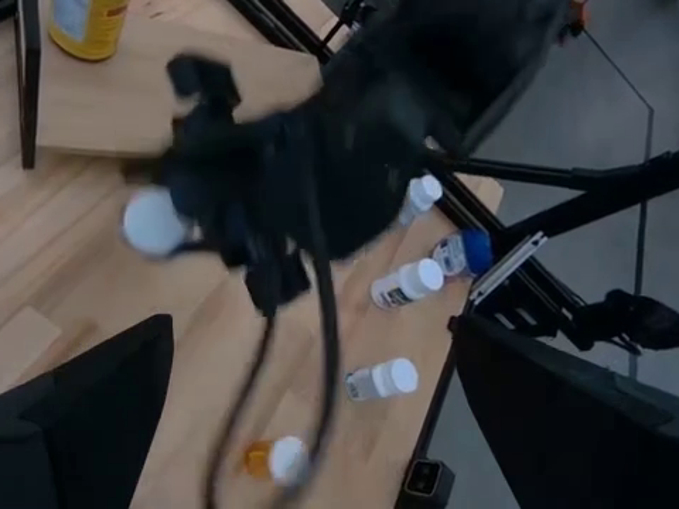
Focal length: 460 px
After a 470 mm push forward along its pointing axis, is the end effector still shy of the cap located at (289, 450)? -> No.
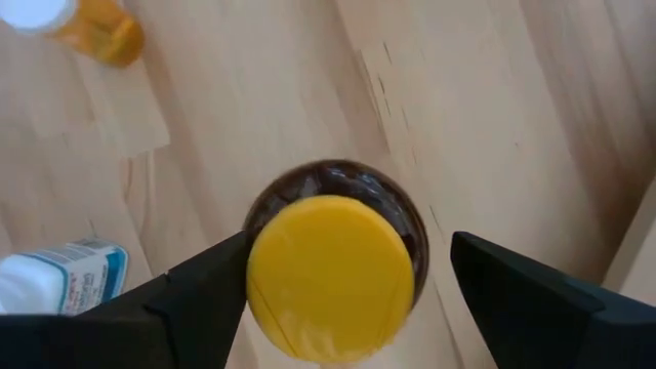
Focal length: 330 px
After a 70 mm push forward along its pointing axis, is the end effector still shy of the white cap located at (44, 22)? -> Yes.
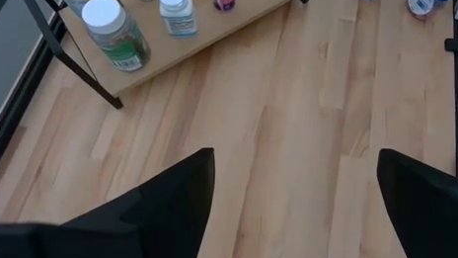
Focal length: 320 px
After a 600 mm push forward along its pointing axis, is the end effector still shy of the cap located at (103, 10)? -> No.
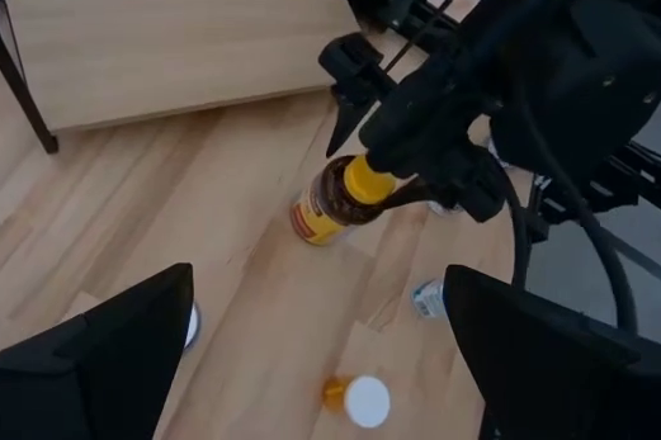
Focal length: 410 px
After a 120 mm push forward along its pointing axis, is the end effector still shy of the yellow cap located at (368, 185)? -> Yes.
